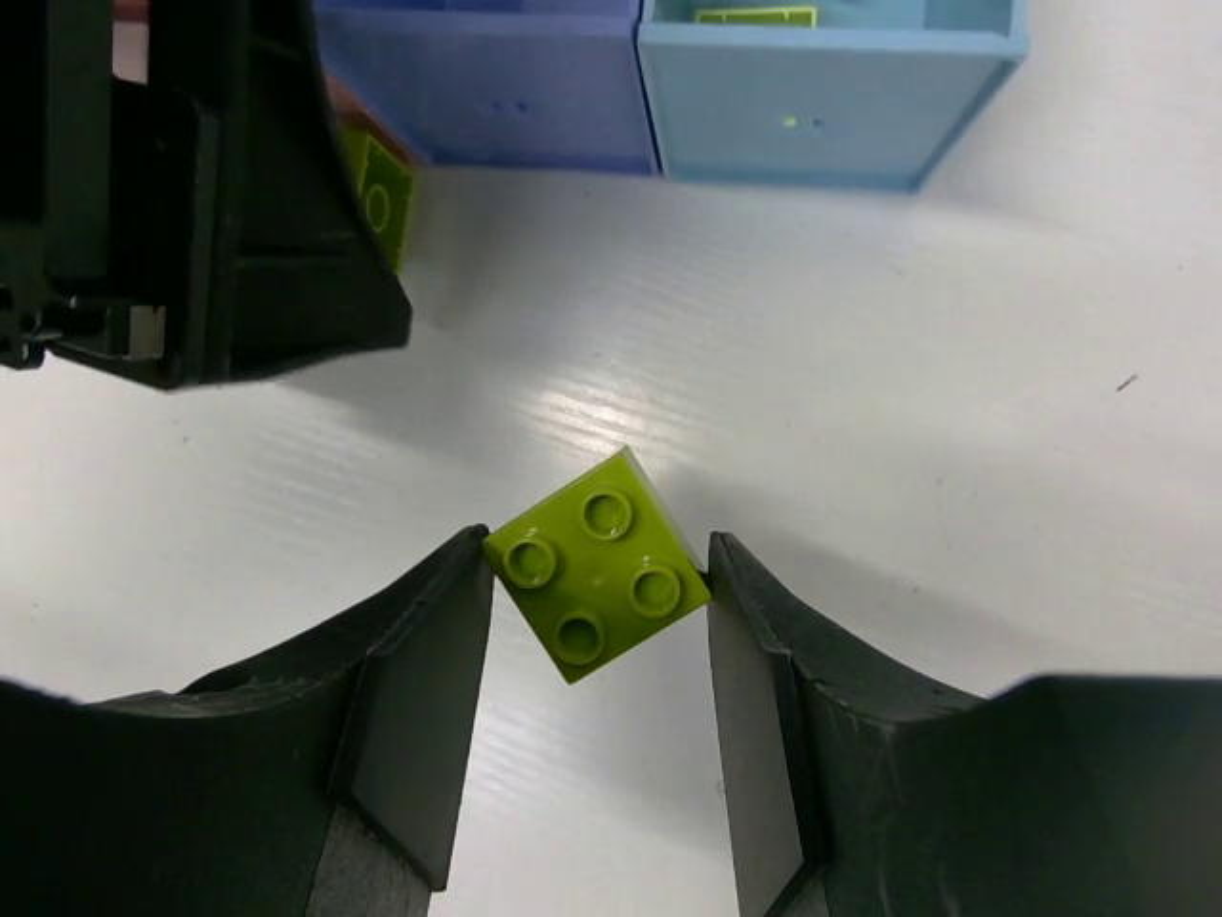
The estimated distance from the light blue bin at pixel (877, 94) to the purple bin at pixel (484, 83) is 3.4 inches.
